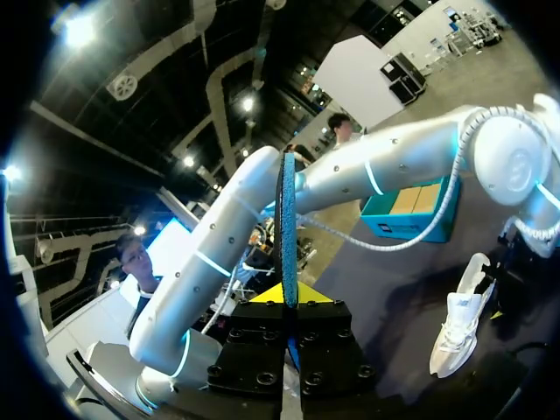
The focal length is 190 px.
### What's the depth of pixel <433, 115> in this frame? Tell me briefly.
Somewhere near 2.42 m.

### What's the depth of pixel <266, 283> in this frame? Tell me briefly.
Somewhere near 3.10 m.

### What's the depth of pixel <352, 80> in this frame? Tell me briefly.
Somewhere near 4.43 m.

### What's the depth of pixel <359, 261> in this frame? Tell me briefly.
Somewhere near 0.77 m.

